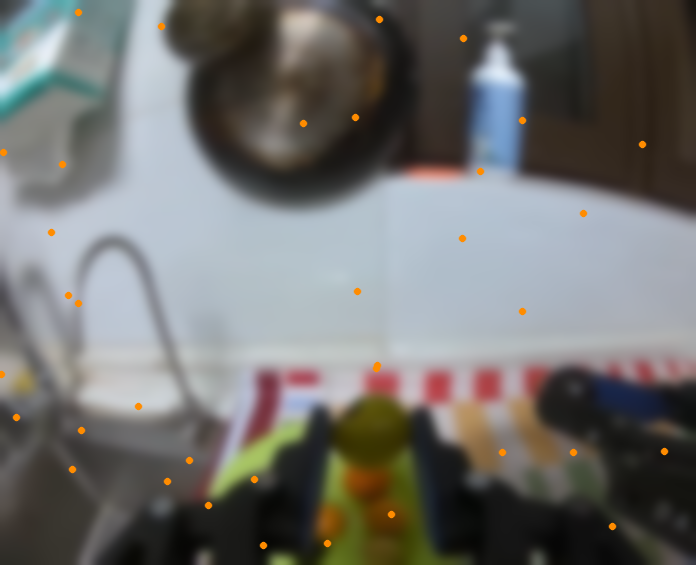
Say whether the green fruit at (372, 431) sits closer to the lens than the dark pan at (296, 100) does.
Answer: yep
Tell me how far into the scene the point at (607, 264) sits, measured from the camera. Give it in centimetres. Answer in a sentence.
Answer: The point at (607, 264) has a depth from the camera of 35.7 centimeters.
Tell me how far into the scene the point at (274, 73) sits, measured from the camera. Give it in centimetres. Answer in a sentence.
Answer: The range from the camera to the point at (274, 73) is 25.9 centimeters.
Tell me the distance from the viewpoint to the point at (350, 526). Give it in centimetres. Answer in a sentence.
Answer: The point at (350, 526) sits 23.4 centimeters from the camera.
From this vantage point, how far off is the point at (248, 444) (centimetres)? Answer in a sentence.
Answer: The point at (248, 444) is at a depth of 33.4 centimeters.
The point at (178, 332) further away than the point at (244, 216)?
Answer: yep
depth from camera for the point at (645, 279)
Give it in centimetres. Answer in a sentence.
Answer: The point at (645, 279) appears at a camera distance of 35.9 centimeters.
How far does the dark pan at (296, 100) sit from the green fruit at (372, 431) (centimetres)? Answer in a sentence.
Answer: The 3D distance between the green fruit at (372, 431) and the dark pan at (296, 100) comes to 27.2 centimeters.
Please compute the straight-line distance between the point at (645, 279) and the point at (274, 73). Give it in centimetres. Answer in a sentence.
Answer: Taking depth into account, the point at (645, 279) and the point at (274, 73) are 53.0 centimeters apart.
